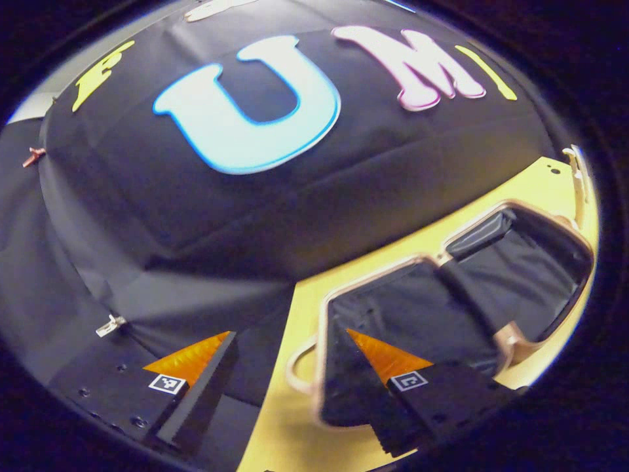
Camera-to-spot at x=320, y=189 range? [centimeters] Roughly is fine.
41 centimeters
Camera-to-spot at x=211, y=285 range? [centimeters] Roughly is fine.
53 centimeters
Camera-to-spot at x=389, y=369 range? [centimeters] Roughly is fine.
8 centimeters
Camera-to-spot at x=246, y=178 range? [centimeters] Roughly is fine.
38 centimeters
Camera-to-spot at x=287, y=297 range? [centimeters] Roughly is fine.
62 centimeters
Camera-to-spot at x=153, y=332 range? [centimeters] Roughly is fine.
39 centimeters
